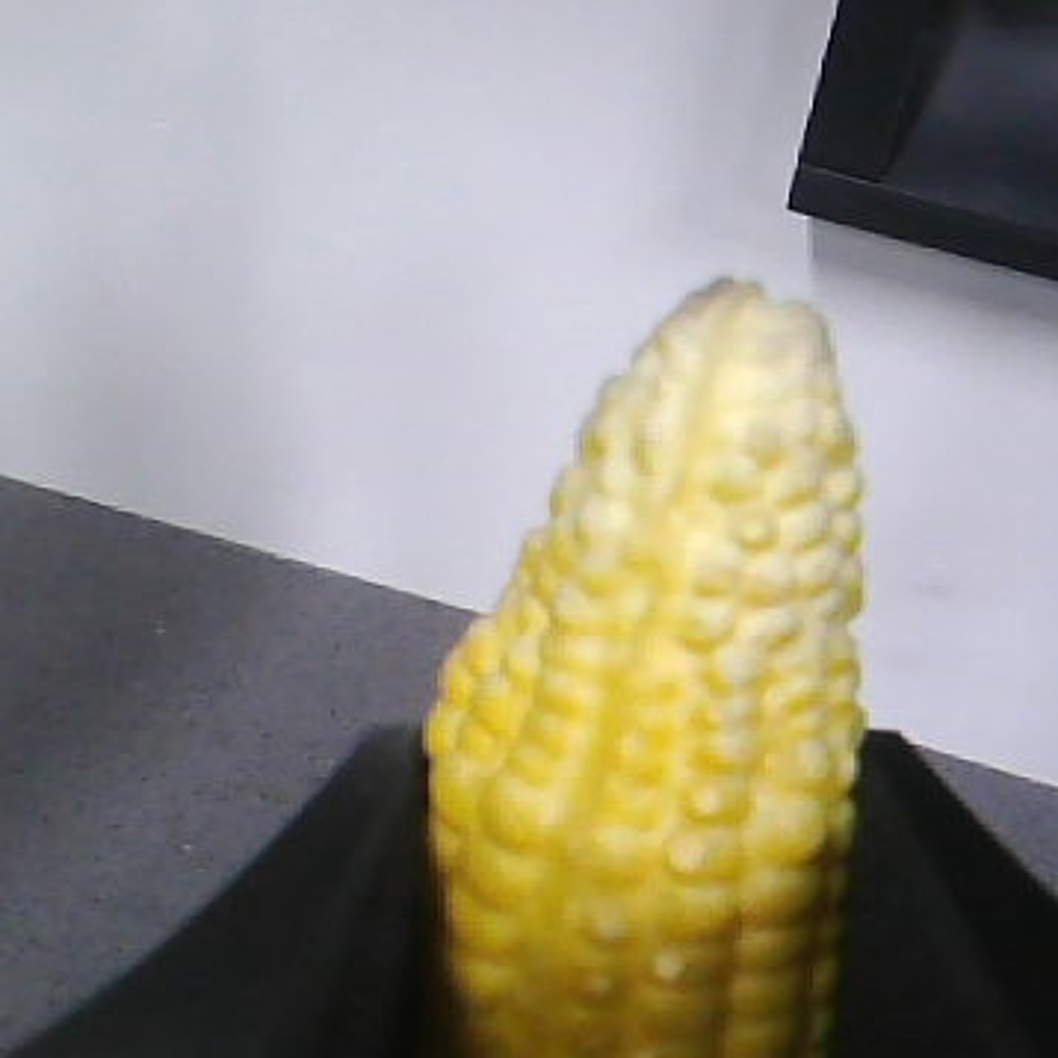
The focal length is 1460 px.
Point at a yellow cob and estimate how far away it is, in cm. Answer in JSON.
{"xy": [648, 725], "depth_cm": 10.5}
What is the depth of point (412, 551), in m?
0.831
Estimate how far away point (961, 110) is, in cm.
60.6
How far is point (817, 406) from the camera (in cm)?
11.2
